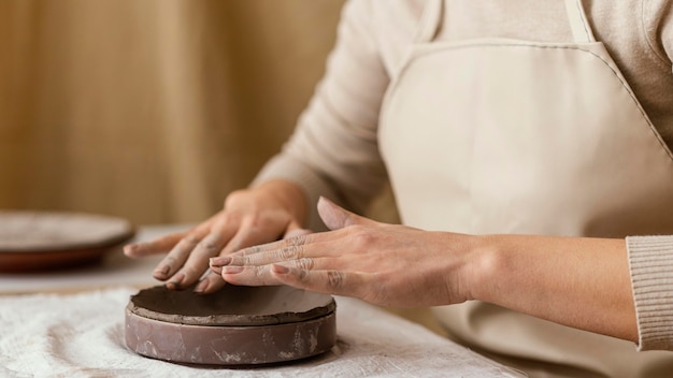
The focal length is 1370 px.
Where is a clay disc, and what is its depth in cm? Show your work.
Position in the image: (231, 325)
Endpoints: (126, 325), (334, 323)
Apparent size = sqrt((334 - 126)**2 + (325 - 323)**2) = 208 px
True size ~ 14.3 cm
Depth = focal length * true size / apparent size = 1370 * 14.3 / 208 = 94.2 cm
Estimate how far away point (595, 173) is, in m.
1.031
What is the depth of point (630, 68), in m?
1.033
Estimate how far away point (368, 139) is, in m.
1.339
